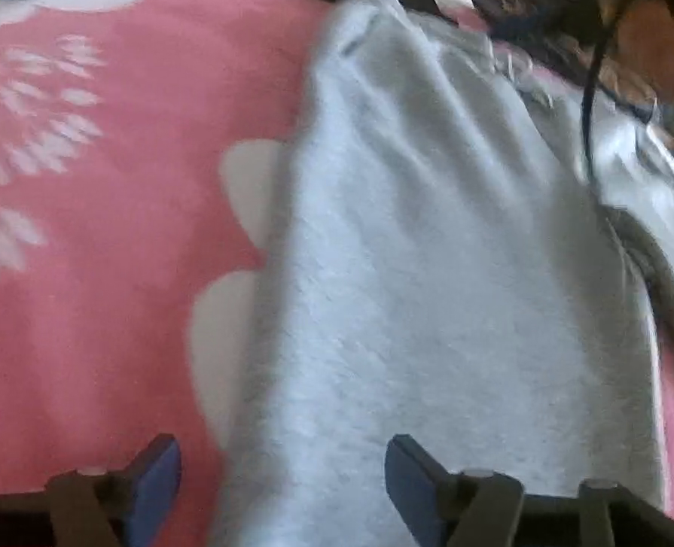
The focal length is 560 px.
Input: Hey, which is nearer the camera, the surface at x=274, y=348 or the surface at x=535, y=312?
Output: the surface at x=274, y=348
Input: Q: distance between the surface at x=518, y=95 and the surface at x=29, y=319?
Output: 439 mm
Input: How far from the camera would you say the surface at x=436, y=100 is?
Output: 384 mm
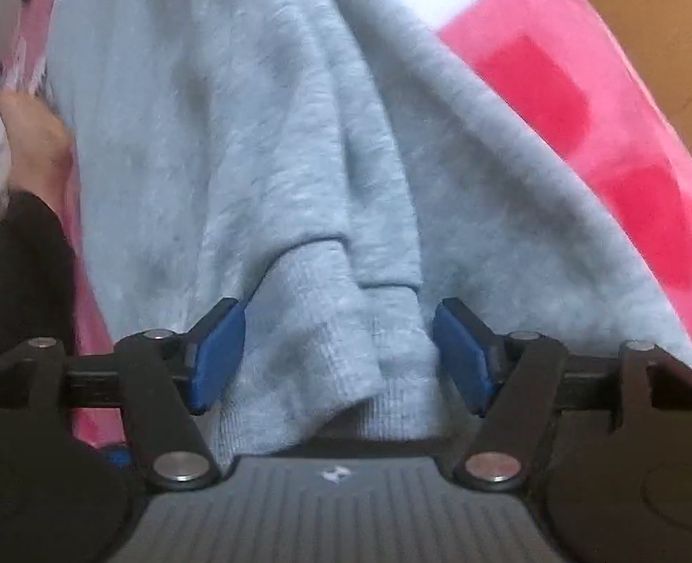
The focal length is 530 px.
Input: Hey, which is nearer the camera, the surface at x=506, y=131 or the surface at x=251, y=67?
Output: the surface at x=506, y=131
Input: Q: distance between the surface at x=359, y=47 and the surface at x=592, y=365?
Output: 113 mm
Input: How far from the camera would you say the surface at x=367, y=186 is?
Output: 140 mm
